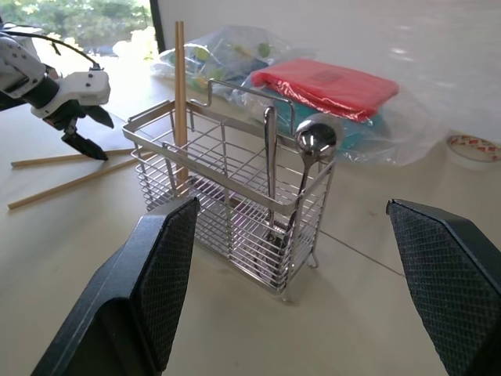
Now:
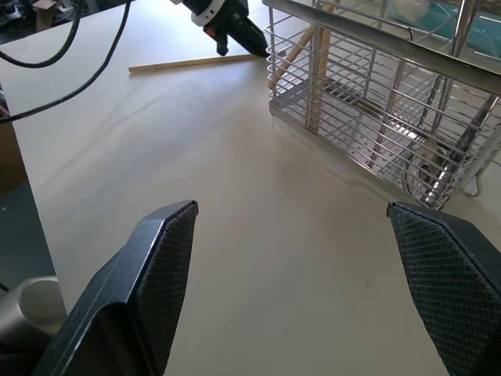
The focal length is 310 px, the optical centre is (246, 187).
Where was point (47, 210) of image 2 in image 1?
out of view
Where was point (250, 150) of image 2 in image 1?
hidden
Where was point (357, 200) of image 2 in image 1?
[225, 287]
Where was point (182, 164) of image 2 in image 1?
[61, 278]
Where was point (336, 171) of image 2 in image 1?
[207, 263]
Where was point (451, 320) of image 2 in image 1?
on the gripper
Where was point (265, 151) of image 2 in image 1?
hidden
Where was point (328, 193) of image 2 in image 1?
[201, 286]
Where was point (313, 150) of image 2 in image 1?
hidden
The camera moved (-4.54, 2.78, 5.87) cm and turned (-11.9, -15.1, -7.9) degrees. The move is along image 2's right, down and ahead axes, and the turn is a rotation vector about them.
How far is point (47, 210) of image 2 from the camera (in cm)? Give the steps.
Match in image 1: out of view, so can't triangulate
Depth by eye ≈ 31.3 cm
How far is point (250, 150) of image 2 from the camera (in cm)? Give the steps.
Match in image 1: hidden, so can't triangulate
Depth by eye ≈ 34.3 cm
